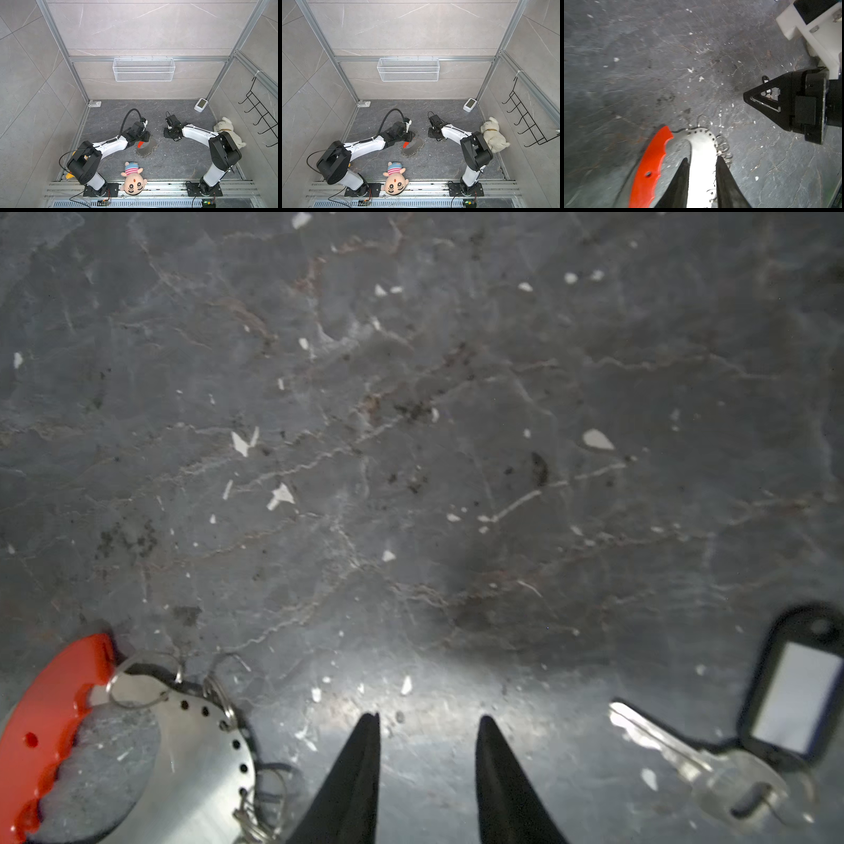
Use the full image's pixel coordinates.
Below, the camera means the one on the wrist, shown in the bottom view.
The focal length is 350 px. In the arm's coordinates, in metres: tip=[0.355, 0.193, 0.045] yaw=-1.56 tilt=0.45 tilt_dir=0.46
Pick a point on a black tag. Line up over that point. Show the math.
Black tag: at (799, 693)
Spot straight below the gripper: (442, 672)
Gap right in the picture ≈ 0.108 m
Gap up in the picture ≈ 0.003 m
Picture right, in the arm's axes = (cos(yaw), sin(yaw)) = (cos(-1.56), sin(-1.56)) = (0.011, -1.000)
Picture up, in the arm's axes = (-sin(yaw), cos(yaw)) = (1.000, 0.011)
Move = gap right × picture right + gap up × picture up = 0.108 × (0.011, -1.000) + 0.003 × (1.000, 0.011) = (0.004, -0.108) m
New position = tip + move = (0.355, 0.193) + (0.004, -0.108) = (0.359, 0.085) m
Distance to move = √(0.004² + (-0.108)²) = 0.108 m
Lined up before moving (within 0.02 m)? 0.108 ≥ 0.02, so no
